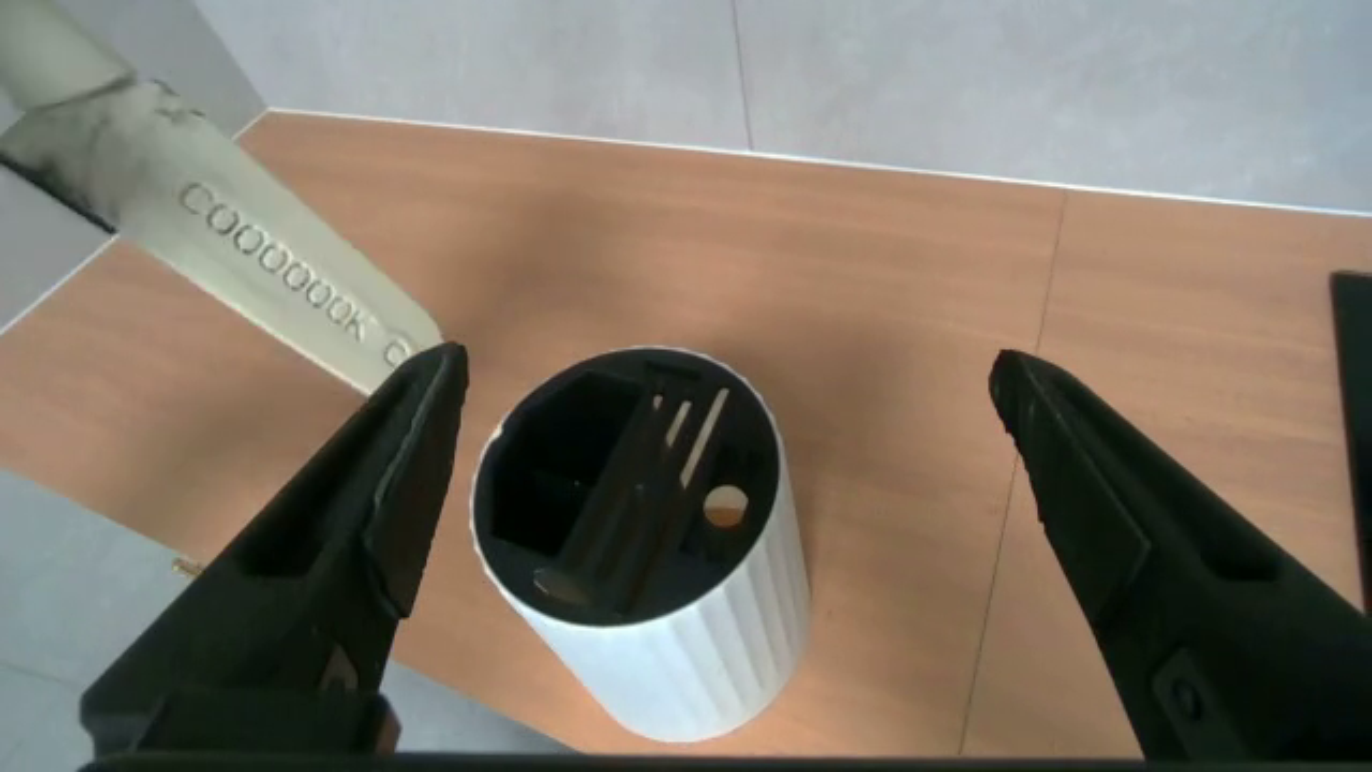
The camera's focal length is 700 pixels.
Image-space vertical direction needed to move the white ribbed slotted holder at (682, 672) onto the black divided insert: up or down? Up.
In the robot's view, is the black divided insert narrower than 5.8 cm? No.
